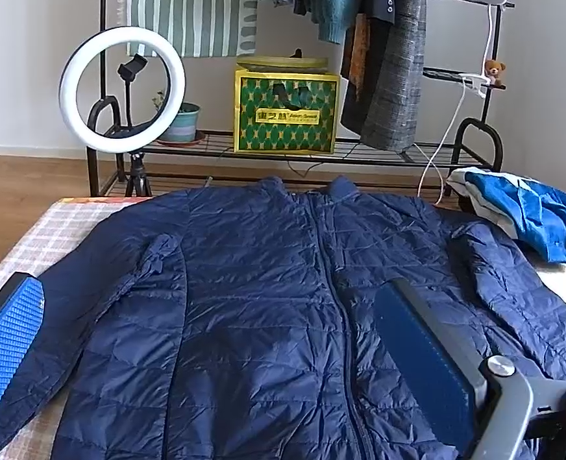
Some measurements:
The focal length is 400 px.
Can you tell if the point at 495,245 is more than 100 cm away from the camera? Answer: No
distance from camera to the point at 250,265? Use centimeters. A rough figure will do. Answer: It's about 58 cm away.
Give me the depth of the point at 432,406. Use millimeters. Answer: 84 mm, roughly.
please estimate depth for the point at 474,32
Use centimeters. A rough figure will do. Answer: 153 cm or so.
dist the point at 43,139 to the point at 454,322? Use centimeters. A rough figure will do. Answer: 182 cm or so.
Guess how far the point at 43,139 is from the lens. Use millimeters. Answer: About 1591 mm.
